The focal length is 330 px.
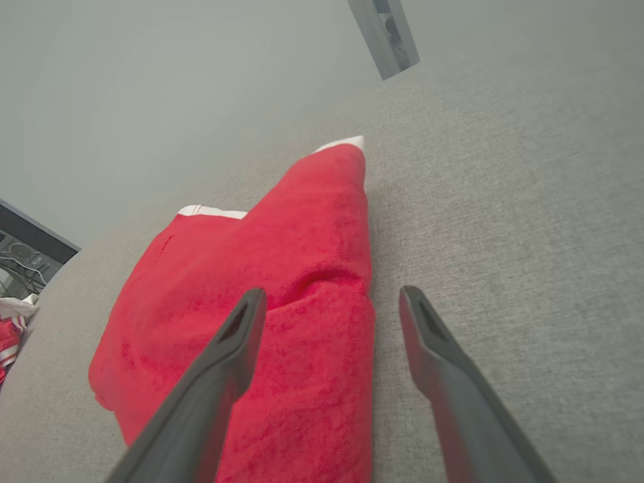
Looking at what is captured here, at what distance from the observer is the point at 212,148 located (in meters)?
0.710

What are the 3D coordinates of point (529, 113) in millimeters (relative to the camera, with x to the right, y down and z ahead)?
(119, -74, 186)

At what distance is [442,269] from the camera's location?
152 mm

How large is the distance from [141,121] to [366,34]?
1.514 feet

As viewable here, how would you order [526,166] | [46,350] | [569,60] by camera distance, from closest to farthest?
[526,166] < [569,60] < [46,350]

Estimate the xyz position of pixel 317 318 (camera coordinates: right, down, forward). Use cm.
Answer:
(-0.2, 3.0, 12.8)

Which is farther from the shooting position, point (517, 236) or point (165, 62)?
point (165, 62)

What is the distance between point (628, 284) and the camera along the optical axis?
11.1cm

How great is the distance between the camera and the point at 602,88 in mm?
171

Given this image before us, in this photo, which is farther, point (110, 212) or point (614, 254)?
point (110, 212)

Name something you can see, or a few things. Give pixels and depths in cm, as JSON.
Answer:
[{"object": "red cloth", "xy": [261, 269], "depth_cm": 14.3}]

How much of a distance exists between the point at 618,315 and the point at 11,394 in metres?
0.491

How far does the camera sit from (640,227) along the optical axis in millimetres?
120

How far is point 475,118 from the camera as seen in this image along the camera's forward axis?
20.7 centimetres

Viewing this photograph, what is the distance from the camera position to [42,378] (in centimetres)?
30.9

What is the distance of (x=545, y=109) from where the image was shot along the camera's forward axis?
0.596 feet

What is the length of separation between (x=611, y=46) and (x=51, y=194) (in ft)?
3.438
